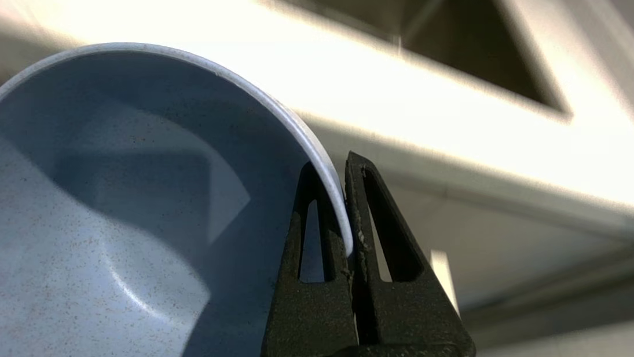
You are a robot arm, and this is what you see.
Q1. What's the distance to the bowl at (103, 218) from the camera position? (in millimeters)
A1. 155 millimeters.

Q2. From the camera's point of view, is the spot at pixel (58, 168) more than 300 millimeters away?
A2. Nope.

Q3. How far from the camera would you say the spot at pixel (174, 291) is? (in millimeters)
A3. 159 millimeters.

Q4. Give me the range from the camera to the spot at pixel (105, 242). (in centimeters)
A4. 15.5 centimeters.

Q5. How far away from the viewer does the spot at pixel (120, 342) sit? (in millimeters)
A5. 145 millimeters.

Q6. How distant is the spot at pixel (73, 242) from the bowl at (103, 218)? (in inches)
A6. 0.6 inches.

